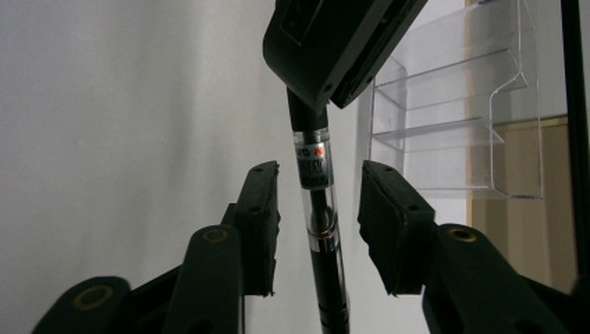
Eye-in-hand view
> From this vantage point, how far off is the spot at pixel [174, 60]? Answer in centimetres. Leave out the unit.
13.6
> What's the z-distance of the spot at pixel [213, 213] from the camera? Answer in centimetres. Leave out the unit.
14.5
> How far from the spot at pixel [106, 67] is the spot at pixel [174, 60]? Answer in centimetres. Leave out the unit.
2.9
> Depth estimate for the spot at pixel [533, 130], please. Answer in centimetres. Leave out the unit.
21.3
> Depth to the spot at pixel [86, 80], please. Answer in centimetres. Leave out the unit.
11.2
